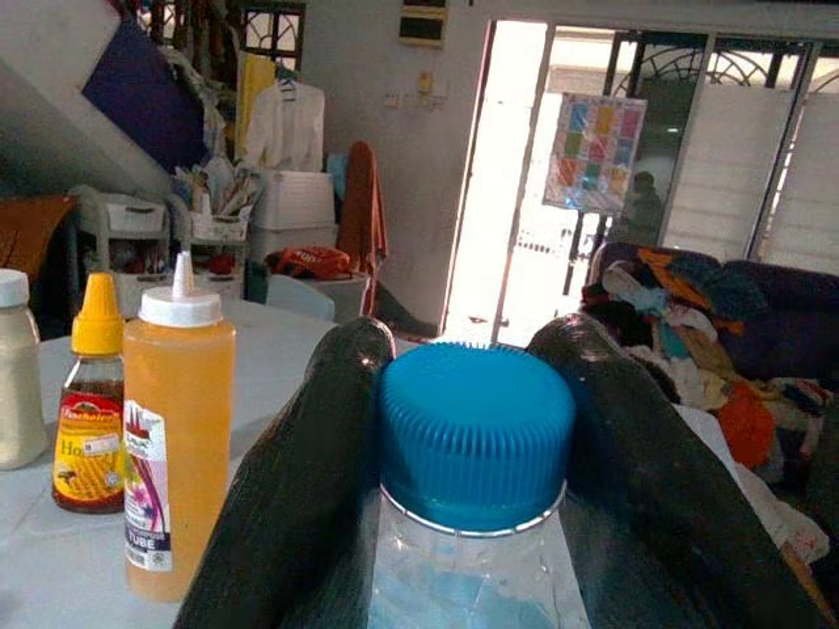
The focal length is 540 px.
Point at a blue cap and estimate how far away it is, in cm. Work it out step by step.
Location: (476, 419)
Opposite edges: (383, 429), (568, 448)
Size in the image = sqrt((568 - 383)**2 + (448 - 429)**2) = 186 px
Physical size ~ 2.4 cm
Distance from the camera = focal length * physical size / size in the image = 540 * 2.4 / 186 = 7.0 cm
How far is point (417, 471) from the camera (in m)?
0.068
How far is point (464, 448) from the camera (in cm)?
6.5
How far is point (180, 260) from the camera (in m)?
0.256
